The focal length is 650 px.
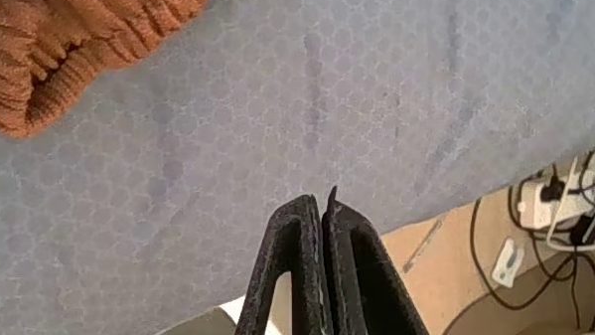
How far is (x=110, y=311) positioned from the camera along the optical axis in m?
0.213

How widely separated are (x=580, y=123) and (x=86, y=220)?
0.277 meters

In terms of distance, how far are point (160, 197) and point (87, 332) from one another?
5.6 cm

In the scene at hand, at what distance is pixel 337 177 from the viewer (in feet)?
0.830

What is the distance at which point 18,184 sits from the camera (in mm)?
172

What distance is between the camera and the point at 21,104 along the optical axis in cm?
13.4

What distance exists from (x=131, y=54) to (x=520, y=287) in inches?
49.86

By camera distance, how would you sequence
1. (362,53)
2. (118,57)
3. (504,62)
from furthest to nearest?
(504,62)
(362,53)
(118,57)

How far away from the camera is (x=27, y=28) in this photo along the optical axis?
4.85 inches

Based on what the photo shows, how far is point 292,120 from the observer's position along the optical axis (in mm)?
228

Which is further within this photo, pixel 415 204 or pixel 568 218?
pixel 568 218

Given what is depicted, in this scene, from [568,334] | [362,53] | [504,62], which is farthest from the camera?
[568,334]

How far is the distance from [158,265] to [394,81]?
4.41 inches

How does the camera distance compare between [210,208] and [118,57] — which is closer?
[118,57]

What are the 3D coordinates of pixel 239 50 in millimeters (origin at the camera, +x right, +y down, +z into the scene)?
(-18, -36, 206)

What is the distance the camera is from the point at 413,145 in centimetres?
27.3

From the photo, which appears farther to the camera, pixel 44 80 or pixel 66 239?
pixel 66 239

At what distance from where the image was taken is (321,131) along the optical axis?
238mm

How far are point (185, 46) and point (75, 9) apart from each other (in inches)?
2.53

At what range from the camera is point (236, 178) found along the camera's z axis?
0.220m

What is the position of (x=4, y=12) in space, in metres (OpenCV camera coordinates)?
(-0.055, -0.029, 0.123)

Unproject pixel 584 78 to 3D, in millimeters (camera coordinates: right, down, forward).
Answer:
(142, -43, 336)

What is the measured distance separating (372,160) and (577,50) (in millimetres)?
129
